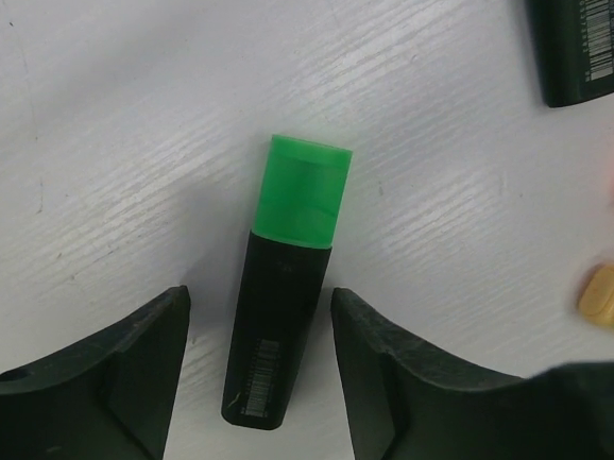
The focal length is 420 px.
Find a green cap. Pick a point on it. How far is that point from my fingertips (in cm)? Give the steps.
Where the fingertips would meet: pixel (260, 294), depth ~ 14.9 cm
Green cap: pixel (306, 174), depth ~ 12.6 cm
Forward = object depth - fingertip depth = 12.6 - 14.9 = -2.3 cm
Right of the fingertips ~ 1.5 cm
Down from the fingertips ~ -3.9 cm
Total distance = sqrt(forward**2 + right**2 + down**2) = sqrt((-2.3)**2 + 1.5**2 + (-3.9)**2) = 4.8 cm
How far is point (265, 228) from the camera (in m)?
0.131
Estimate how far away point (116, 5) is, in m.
0.127
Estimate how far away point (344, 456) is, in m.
0.169
